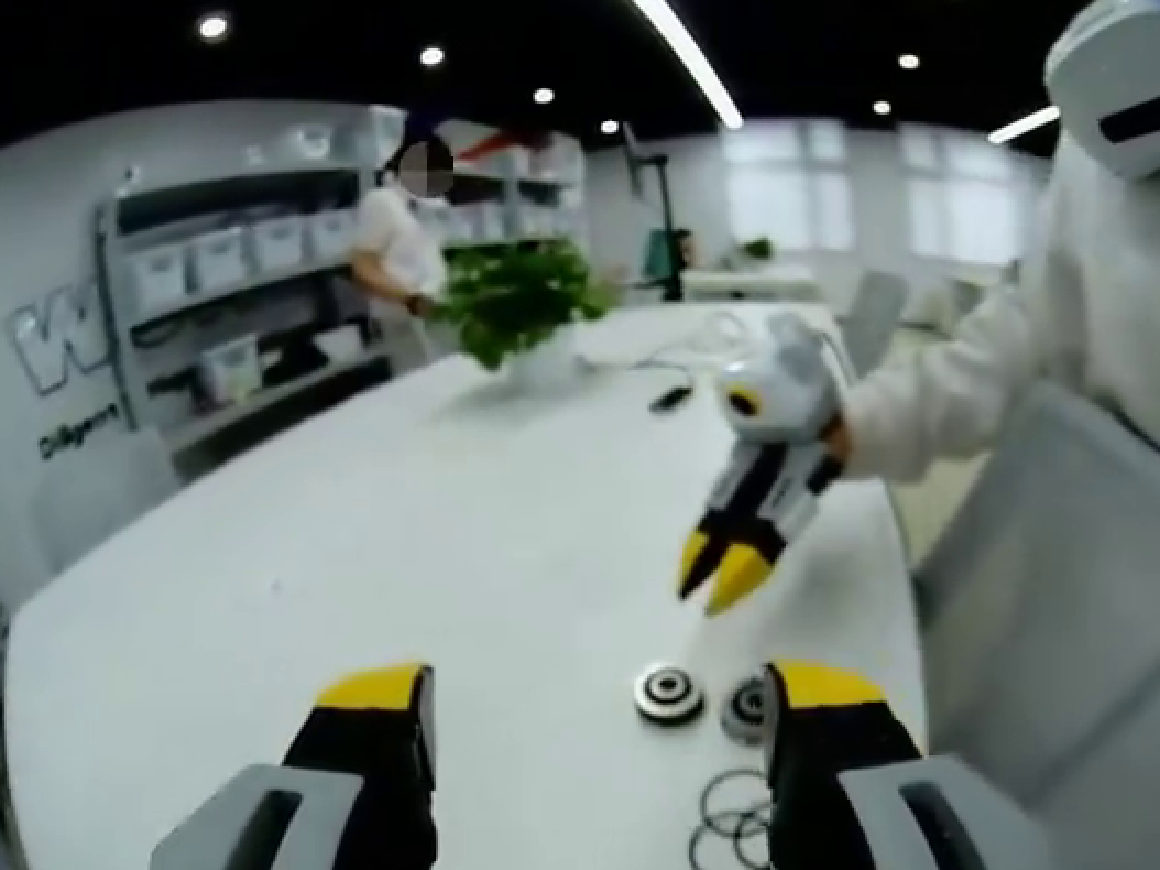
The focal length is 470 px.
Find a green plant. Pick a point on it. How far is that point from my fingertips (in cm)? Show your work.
Where the fingertips would meet: pixel (603, 668), depth ≈ 11.6 cm
Green plant: pixel (511, 296), depth ≈ 79.2 cm
Forward = object depth − fingertip depth = 79.2 − 11.6 = 67.6 cm
Right of the fingertips ≈ -14.3 cm
Down from the fingertips ≈ -33.1 cm
Straight-line distance = √(forward² + right² + down²) = √(67.6² + (-14.3)² + (-33.1)²) = 76.6 cm
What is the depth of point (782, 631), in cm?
30.1
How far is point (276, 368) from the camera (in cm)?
201.8
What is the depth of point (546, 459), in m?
0.631
